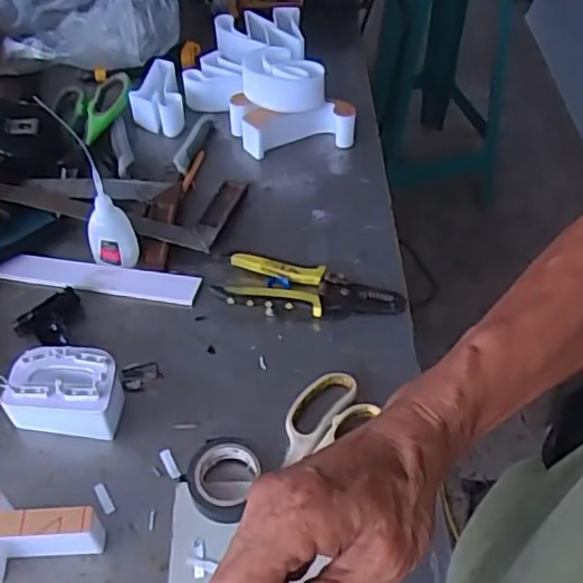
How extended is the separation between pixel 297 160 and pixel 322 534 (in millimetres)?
553

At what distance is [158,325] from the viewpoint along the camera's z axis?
0.623 m

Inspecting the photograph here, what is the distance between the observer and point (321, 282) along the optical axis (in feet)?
2.118

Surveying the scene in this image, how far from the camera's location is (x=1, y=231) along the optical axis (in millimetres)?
669

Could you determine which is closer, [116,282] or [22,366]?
[22,366]

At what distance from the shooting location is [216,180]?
738mm

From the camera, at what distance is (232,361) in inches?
23.67

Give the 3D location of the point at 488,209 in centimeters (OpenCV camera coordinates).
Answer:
(50.8, -21.2, 179.0)

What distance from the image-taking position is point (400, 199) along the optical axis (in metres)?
1.716

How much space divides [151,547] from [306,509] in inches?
10.09

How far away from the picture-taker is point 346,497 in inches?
11.61

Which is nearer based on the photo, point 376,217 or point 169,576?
point 169,576

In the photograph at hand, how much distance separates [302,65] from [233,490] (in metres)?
0.447

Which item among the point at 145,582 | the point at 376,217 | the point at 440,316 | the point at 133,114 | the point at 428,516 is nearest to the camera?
the point at 428,516

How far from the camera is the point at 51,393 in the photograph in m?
0.525

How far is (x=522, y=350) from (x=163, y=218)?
1.405ft

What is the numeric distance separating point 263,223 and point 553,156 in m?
1.493

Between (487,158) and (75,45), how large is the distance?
4.315 feet

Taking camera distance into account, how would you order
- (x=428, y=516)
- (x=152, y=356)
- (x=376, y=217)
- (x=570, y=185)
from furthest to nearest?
(x=570, y=185), (x=376, y=217), (x=152, y=356), (x=428, y=516)

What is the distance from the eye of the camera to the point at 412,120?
1.913m

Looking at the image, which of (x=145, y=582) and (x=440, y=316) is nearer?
(x=145, y=582)

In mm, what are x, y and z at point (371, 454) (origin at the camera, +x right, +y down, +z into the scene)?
(36, 74, 317)

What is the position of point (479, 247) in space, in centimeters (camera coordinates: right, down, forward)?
(46.7, -11.0, 172.5)
